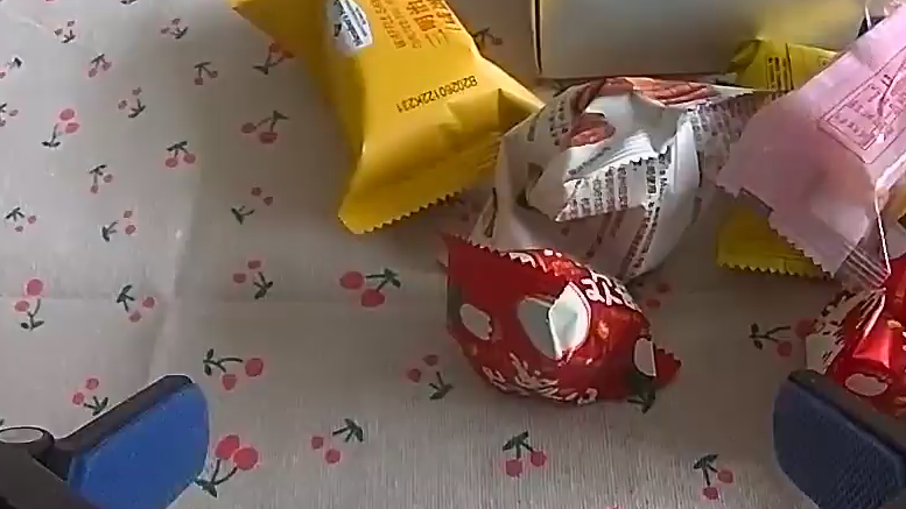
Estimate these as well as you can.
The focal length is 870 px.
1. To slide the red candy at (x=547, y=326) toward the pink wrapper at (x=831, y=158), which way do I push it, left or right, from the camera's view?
right
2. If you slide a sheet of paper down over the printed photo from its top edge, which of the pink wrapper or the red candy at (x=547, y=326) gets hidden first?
the pink wrapper
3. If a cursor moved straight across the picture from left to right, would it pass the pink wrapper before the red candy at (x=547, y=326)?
no
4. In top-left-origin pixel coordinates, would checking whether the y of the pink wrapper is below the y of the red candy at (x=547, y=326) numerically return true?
yes
